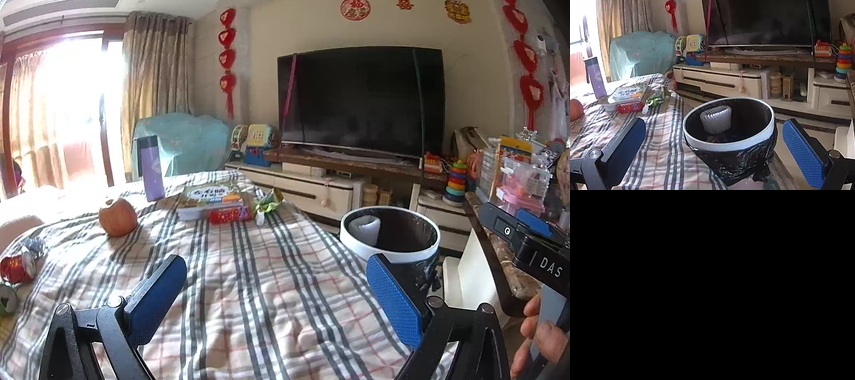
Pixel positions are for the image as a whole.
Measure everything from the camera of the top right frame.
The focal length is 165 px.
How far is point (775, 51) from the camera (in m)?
1.29
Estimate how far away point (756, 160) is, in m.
0.26
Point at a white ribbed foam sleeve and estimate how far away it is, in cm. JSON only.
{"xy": [716, 119], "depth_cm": 38.9}
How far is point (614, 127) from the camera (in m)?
0.39
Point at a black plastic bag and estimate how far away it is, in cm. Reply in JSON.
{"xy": [731, 136], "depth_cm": 39.8}
